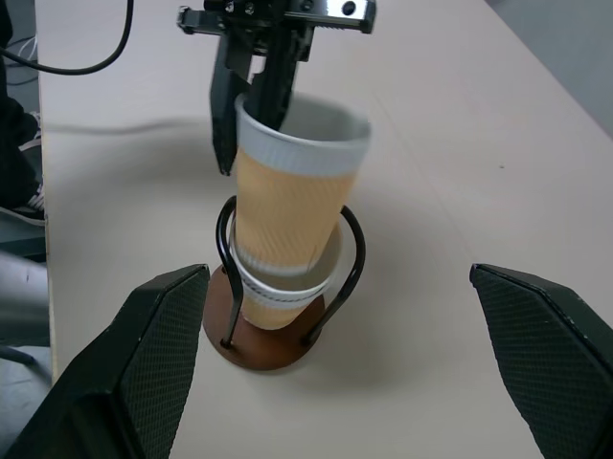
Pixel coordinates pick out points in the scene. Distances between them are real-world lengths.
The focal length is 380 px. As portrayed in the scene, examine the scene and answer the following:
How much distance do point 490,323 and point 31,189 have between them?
3.862 ft

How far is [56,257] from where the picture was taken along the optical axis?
316 millimetres

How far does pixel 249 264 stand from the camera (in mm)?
222

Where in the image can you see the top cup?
(293, 196)

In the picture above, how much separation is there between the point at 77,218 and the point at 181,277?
0.30 m

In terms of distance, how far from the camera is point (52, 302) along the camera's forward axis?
11.70 inches

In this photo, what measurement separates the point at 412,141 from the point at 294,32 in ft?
1.13

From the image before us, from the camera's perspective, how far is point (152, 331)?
0.224ft

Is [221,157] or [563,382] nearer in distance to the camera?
[563,382]

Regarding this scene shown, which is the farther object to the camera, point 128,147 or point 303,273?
point 128,147

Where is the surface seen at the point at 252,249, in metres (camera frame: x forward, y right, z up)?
(0.214, -0.028, -0.011)

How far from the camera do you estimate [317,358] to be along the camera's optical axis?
31.6 centimetres

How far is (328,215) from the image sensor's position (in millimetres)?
198

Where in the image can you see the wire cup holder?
(360,252)

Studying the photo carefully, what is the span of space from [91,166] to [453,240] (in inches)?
15.05

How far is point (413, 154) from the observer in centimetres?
48.2

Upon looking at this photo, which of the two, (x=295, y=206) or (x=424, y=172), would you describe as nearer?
(x=295, y=206)

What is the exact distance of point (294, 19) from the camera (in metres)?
0.18

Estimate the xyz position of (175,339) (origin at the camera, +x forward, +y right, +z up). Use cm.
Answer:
(7.9, -2.6, -2.3)
